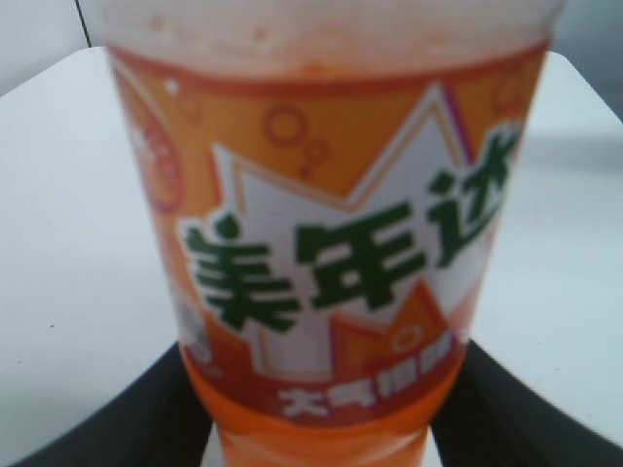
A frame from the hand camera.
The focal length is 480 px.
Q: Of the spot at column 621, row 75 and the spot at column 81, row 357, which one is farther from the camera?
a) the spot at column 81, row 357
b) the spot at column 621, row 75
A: b
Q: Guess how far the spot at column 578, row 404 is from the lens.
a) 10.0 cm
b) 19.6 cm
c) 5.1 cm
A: b
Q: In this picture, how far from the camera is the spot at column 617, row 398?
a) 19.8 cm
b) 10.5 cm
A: a
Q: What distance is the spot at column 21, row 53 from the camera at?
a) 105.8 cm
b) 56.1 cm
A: b
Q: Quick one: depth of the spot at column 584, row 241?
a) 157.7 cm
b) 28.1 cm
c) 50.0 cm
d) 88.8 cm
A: b
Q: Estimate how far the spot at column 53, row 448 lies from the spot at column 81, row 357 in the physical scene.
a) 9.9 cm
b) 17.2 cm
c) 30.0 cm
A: b
